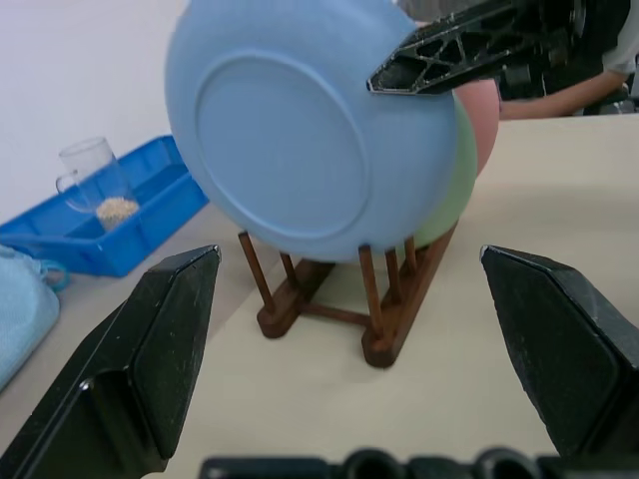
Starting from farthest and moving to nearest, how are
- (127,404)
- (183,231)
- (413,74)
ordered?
(183,231) → (413,74) → (127,404)

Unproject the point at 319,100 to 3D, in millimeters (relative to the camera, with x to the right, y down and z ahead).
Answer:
(1, -71, 197)

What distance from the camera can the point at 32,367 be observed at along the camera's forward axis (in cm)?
35.5

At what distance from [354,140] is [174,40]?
0.405ft

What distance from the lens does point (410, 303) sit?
0.302 metres

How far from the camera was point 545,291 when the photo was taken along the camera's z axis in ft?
0.249

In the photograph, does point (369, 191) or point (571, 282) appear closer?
point (571, 282)

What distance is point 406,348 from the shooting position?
0.286 metres

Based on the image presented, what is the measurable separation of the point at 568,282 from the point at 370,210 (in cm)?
16.0

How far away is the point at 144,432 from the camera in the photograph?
6.5cm

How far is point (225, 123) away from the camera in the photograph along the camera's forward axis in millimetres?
238

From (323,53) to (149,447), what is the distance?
0.171 metres

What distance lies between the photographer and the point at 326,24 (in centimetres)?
17.6

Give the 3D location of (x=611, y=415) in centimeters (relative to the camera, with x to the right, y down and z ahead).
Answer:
(4.6, 2.7, 6.1)

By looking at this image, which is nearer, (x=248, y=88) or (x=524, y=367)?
(x=524, y=367)

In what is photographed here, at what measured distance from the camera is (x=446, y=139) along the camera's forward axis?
0.198m

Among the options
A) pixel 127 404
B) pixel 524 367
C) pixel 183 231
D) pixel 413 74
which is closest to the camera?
pixel 127 404

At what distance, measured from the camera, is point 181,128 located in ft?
0.852

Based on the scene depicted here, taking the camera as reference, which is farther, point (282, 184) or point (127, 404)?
point (282, 184)

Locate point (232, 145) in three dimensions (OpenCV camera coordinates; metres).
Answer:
(-0.054, -0.061, 0.247)

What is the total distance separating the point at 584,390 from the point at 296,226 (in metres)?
0.210

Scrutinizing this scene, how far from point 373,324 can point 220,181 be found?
145 mm

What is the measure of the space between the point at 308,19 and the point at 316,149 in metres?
0.064
